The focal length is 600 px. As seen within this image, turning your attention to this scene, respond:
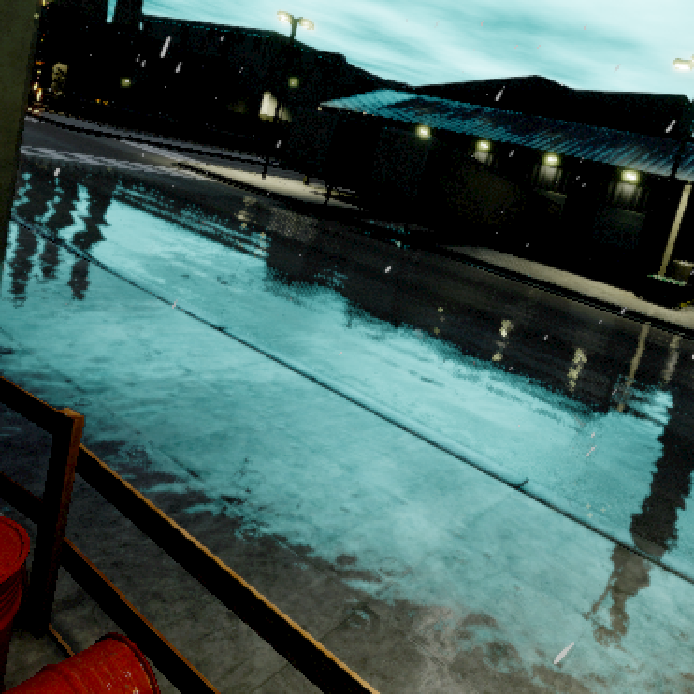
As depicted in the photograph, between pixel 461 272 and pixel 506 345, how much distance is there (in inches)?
347

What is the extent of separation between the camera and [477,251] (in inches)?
1035

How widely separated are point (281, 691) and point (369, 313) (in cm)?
967

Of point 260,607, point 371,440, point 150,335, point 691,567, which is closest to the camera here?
point 260,607

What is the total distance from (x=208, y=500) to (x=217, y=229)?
14567mm

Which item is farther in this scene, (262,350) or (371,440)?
(262,350)

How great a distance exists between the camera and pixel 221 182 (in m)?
32.4

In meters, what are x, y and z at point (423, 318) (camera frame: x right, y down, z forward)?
(1.80, -0.69, 13.55)

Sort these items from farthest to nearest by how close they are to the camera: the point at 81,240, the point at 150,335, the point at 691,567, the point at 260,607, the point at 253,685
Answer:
the point at 81,240 > the point at 150,335 > the point at 691,567 > the point at 253,685 > the point at 260,607

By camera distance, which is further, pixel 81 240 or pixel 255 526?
pixel 81 240

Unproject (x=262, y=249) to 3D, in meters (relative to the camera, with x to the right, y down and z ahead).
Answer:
(-2.25, -2.83, 17.22)

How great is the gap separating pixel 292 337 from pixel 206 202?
1494 cm

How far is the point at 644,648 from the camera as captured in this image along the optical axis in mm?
4472

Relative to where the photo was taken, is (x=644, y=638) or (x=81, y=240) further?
(x=81, y=240)

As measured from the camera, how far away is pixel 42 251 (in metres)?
11.4

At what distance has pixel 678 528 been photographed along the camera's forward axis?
22.1ft

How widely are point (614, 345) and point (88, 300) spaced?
40.0 ft

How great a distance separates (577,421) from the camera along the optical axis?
366 inches

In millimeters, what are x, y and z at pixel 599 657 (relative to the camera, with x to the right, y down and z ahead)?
(1805, 2160, 4325)

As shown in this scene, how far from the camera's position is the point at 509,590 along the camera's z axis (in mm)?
4854

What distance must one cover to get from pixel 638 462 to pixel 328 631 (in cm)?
584

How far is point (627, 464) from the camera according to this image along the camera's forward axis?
8116 millimetres

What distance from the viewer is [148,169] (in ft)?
99.8
